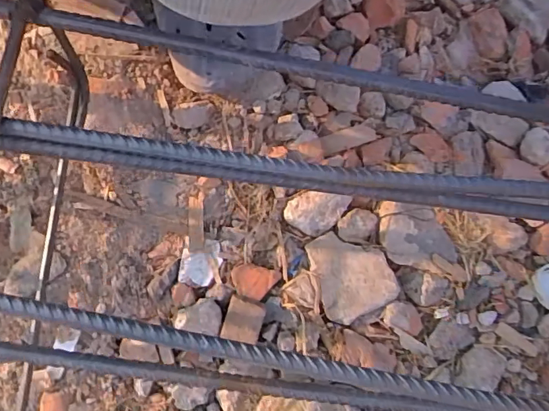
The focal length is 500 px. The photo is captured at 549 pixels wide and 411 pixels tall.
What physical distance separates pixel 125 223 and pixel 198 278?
7.9 centimetres

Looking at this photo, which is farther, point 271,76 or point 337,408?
point 271,76

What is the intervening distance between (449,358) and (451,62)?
262mm

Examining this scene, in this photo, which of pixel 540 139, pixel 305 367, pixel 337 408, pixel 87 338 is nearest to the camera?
pixel 305 367

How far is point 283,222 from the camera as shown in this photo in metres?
0.423

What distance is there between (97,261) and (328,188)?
229 mm

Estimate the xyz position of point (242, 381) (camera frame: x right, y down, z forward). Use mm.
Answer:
(-19, 104, 293)

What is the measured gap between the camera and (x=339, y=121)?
1.475 feet

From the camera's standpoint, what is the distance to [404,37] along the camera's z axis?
463 millimetres

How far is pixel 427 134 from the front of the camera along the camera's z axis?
0.442 meters

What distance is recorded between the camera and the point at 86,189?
43.1 cm

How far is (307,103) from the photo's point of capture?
1.484ft

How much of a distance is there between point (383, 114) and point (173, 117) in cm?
19.0

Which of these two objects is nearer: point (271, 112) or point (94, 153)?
point (94, 153)

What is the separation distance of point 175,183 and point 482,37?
307 millimetres

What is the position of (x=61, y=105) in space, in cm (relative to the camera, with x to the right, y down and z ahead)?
(-19.2, -9.0, 44.4)

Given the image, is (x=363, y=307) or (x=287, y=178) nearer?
(x=287, y=178)

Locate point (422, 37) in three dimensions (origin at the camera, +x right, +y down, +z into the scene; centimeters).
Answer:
(13.7, -15.6, 46.4)

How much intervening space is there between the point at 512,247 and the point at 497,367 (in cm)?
9.6

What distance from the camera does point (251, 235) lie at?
42.1 cm

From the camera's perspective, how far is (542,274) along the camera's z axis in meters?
0.408

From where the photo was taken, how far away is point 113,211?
422mm

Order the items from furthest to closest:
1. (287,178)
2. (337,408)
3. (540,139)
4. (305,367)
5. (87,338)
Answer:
(540,139) → (87,338) → (337,408) → (287,178) → (305,367)
